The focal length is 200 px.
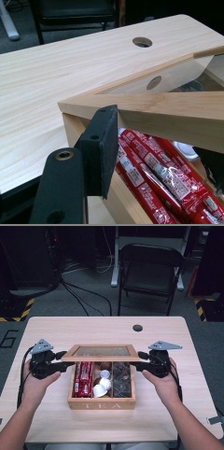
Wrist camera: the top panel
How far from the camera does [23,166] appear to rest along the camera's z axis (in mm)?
273

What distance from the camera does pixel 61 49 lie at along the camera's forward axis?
45.3cm

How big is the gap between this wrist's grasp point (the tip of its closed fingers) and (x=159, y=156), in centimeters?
9.9

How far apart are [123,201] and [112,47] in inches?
14.73

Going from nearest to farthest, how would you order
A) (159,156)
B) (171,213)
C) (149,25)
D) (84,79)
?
(171,213)
(159,156)
(84,79)
(149,25)

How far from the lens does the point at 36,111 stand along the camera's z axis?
0.33 metres

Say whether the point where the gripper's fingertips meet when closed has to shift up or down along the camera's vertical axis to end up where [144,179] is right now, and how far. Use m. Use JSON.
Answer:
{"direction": "down", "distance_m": 0.056}

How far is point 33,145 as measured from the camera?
293mm

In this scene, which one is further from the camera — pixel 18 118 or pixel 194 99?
pixel 18 118

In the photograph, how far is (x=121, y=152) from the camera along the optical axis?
0.663 feet

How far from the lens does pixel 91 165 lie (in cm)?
7.7

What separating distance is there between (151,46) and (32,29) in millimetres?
1504

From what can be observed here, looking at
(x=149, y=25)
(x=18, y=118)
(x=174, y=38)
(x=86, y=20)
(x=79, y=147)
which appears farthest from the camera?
(x=86, y=20)

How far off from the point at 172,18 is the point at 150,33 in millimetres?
137

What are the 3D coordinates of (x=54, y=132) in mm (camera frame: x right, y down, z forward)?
(-81, 30, 308)

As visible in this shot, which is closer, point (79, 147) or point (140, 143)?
point (79, 147)

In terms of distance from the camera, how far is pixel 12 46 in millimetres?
1539

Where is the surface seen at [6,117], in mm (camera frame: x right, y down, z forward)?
(-153, 8, 325)

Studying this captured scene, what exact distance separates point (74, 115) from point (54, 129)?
9.4 cm

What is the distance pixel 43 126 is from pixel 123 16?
4.779ft

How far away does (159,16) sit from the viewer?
153.7 centimetres

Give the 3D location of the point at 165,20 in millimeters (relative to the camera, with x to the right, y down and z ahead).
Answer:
(160, -271, 584)

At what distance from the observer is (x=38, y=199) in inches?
2.22

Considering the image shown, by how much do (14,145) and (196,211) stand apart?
243mm

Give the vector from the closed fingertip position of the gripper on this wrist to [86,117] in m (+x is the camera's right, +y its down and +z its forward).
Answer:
(-0.049, -0.003, 0.082)

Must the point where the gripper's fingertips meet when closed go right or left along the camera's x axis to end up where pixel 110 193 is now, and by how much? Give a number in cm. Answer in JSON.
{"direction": "left", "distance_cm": 2.7}

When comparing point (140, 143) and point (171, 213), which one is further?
point (140, 143)
